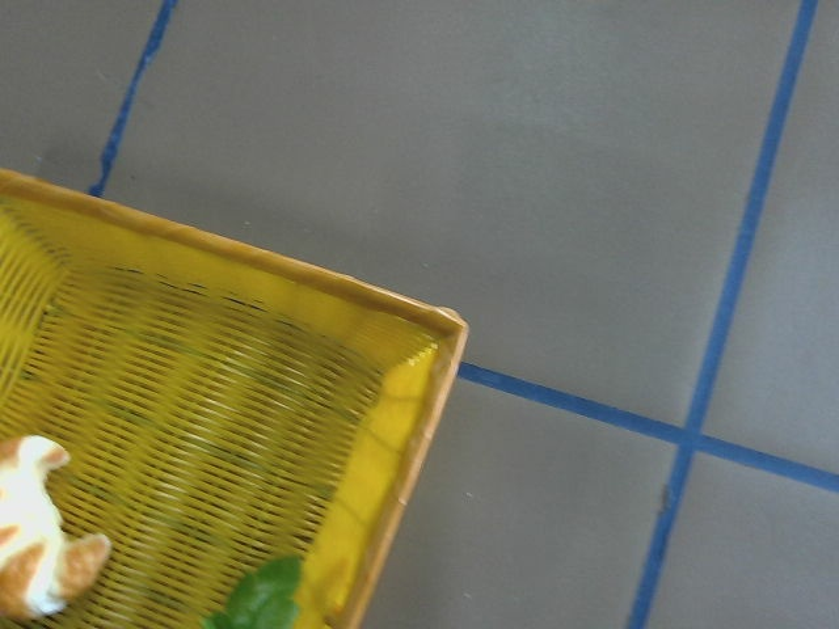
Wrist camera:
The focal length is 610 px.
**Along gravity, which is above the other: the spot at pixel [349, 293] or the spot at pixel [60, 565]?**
The spot at pixel [349, 293].

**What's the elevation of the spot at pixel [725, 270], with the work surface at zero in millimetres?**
0 millimeters.

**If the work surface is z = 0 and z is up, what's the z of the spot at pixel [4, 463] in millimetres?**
41 millimeters.

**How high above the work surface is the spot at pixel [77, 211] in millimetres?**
66 millimeters.

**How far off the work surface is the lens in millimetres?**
371 millimeters.

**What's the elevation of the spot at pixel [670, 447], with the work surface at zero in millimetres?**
0 millimeters.

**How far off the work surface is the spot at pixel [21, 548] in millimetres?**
44 millimeters.

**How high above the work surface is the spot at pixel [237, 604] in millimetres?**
28 millimeters.

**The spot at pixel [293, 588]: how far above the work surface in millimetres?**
21 millimeters.

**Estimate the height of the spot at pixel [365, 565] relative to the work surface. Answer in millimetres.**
65 millimeters.

